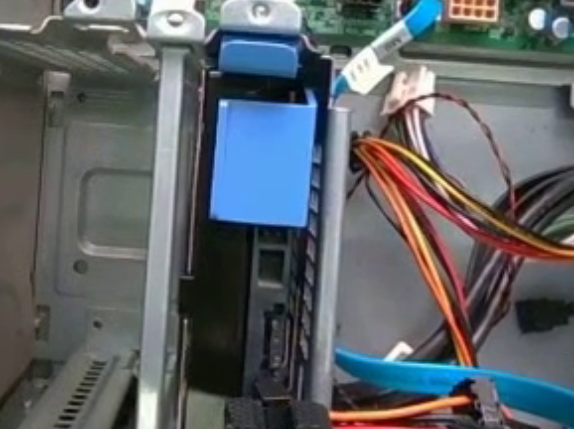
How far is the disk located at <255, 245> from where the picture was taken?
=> 0.176 m.
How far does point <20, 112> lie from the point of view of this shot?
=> 0.280 m.
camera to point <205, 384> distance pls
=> 0.179 m.
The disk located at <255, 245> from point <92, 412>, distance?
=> 0.112 m.
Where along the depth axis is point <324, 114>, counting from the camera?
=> 0.179 m.
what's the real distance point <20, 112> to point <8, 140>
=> 0.016 m.
